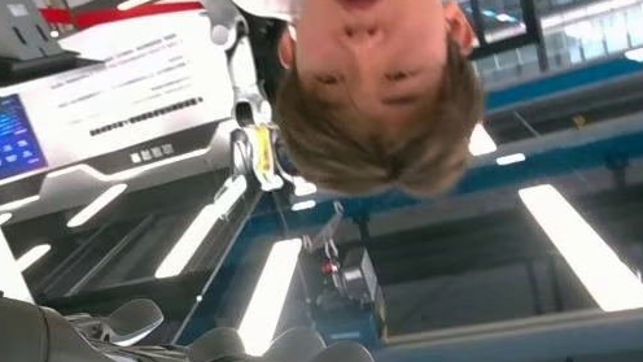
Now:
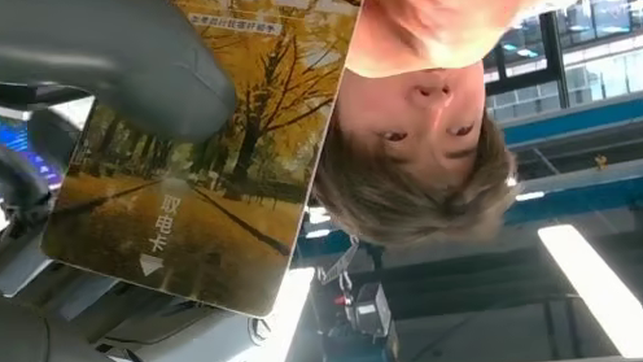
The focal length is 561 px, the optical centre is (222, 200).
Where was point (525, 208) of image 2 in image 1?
[507, 171]
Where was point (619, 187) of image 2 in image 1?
[597, 146]
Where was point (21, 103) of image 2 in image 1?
out of view
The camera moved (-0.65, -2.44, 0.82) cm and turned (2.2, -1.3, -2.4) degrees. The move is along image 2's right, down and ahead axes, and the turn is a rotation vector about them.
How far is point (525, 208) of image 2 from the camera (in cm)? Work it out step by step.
In image 1: (507, 171)
Lens distortion: small
With the camera's turn undone = (507, 171) rotated by (-2.2, 1.3, 2.4) degrees = (523, 205)
Parallax in y = 205 - 208 = -3 px, too small to triangulate
Depth by eye ~ 368.4 cm
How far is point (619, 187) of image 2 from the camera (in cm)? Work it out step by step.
In image 1: (597, 146)
Lens distortion: small
With the camera's turn undone = (597, 146) rotated by (-2.2, 1.3, 2.4) degrees = (616, 183)
Parallax in y = 183 - 187 = -4 px, too small to triangulate
Depth by eye ~ 351.8 cm
